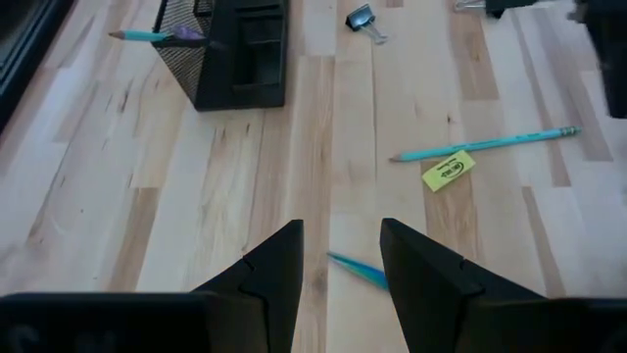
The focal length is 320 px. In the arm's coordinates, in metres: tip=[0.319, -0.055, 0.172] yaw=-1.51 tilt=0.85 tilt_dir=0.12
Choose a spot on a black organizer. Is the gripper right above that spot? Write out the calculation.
Black organizer: pixel (236, 49)
Going straight down, the gripper lands at: (342, 305)
Error right in the picture ≈ -0.107 m
Error up in the picture ≈ 0.258 m
Picture right, in the arm's axes = (cos(yaw), sin(yaw)) = (cos(-1.51), sin(-1.51)) = (0.061, -0.998)
Picture up, in the arm's axes = (-sin(yaw), cos(yaw)) = (0.998, 0.061)
Move = error right × picture right + error up × picture up = -0.107 × (0.061, -0.998) + 0.258 × (0.998, 0.061) = (0.251, 0.123) m
Target = tip + move = (0.319, -0.055) + (0.251, 0.123) = (0.570, 0.068) m
Distance to move = √(0.251² + 0.123²) = 0.280 m
Lined up (within 0.02 m)? 0.280 ≥ 0.02, so no
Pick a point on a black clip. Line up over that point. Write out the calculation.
Black clip: pixel (362, 19)
Going straight down, the gripper lands at: (342, 305)
Error right in the picture ≈ 0.039 m
Error up in the picture ≈ 0.333 m
Picture right, in the arm's axes = (cos(yaw), sin(yaw)) = (cos(-1.51), sin(-1.51)) = (0.061, -0.998)
Picture up, in the arm's axes = (-sin(yaw), cos(yaw)) = (0.998, 0.061)
Move = error right × picture right + error up × picture up = 0.039 × (0.061, -0.998) + 0.333 × (0.998, 0.061) = (0.335, -0.019) m
Target = tip + move = (0.319, -0.055) + (0.335, -0.019) = (0.654, -0.074) m
Distance to move = √(0.335² + (-0.019)²) = 0.336 m
Lined up already (within 0.02 m)? 0.336 ≥ 0.02, so no
